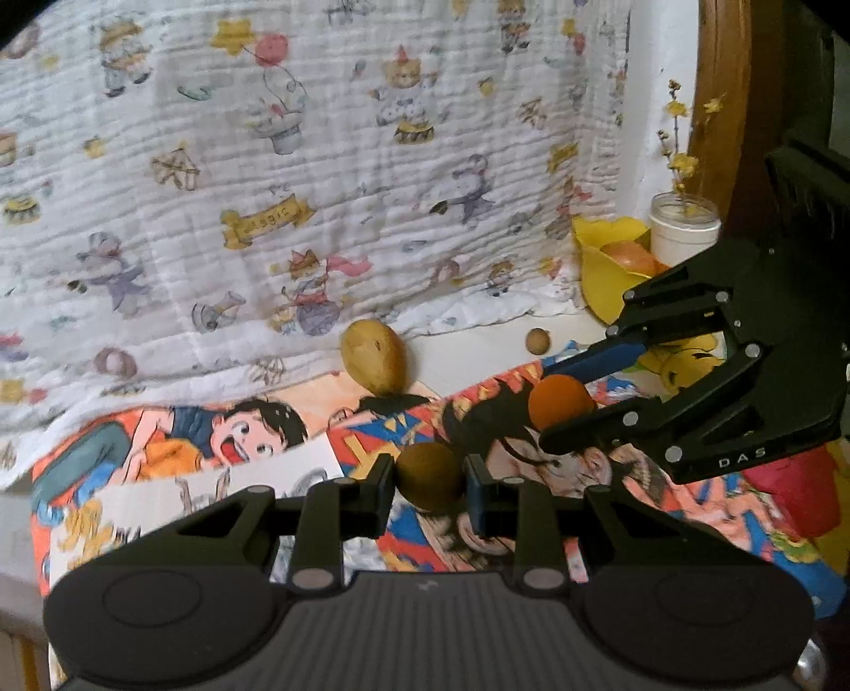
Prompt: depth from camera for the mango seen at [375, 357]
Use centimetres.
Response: roughly 32 centimetres

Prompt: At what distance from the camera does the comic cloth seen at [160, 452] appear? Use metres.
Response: roughly 0.25 metres

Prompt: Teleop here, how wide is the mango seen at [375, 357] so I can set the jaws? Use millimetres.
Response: roughly 55 millimetres

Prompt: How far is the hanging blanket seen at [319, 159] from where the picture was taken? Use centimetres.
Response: roughly 25 centimetres

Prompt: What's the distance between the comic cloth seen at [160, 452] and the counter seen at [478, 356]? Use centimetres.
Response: roughly 31 centimetres

